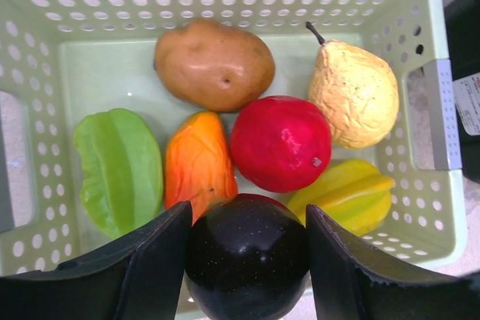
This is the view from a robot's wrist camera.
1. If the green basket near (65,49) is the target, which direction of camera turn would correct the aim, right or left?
Left
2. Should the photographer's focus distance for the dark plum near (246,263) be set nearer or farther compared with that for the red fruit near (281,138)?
Nearer
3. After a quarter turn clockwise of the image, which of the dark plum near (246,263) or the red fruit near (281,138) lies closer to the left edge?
The dark plum
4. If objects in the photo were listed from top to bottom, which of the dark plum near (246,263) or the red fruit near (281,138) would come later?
The dark plum
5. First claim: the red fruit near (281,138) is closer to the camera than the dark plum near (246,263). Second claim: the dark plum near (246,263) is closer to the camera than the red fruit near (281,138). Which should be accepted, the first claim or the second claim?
The second claim
